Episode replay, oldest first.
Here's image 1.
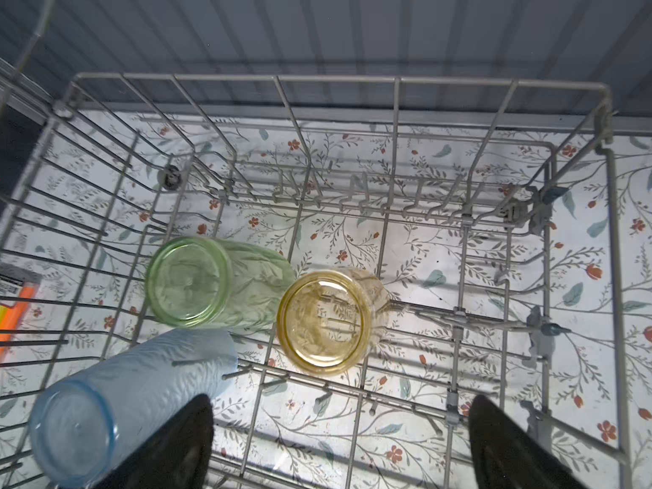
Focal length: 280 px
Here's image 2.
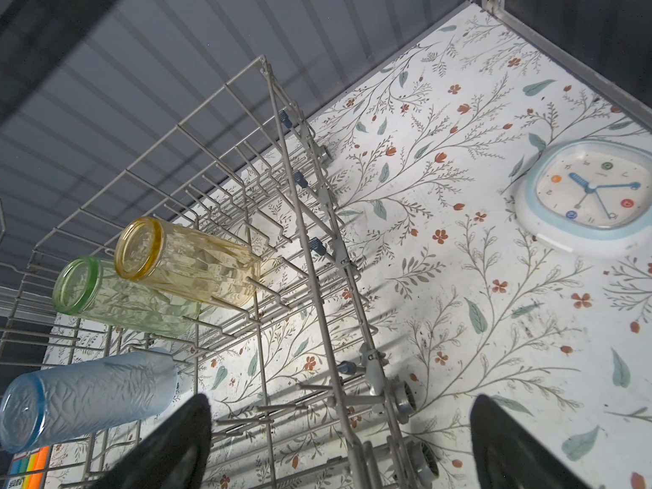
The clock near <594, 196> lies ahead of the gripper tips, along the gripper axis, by 17 cm.
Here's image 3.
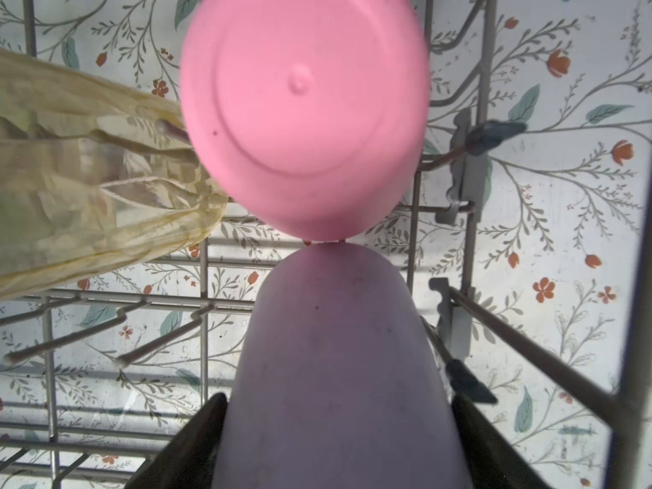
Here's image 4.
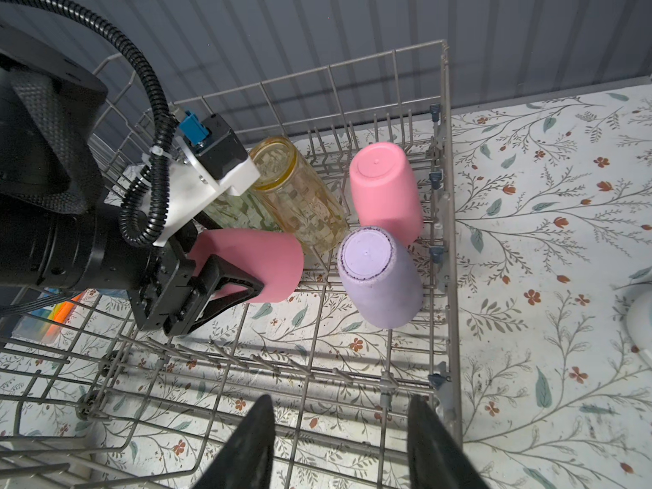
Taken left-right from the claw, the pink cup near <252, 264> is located 8 cm to the left.
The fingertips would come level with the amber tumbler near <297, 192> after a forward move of 22 cm.
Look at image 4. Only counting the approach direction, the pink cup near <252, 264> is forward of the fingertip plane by 18 cm.
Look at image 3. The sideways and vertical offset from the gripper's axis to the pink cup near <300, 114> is 1 cm to the left and 8 cm up.
